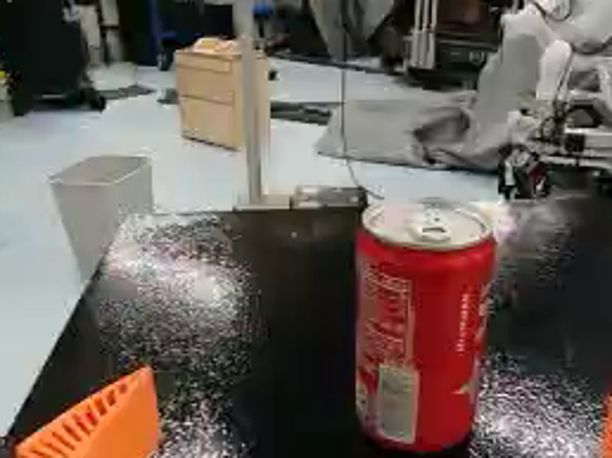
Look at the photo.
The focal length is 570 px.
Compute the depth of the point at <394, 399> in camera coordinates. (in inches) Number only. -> 9
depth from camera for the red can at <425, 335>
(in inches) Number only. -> 9
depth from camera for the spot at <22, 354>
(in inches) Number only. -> 68
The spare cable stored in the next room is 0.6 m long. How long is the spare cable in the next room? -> 0.6 m
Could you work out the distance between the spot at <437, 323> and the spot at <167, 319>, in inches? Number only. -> 8
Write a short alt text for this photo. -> A red drink can stands on a black table in a cluttered workshop-like room with a pale floor.
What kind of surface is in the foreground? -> It is a black tabletop with bright, speckled glare on it.
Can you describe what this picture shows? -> A red can with a silver top stands on a shiny black table, with orange gripper parts at the lower edges and a grey bin, a wooden cabinet and draped equipment behind it.
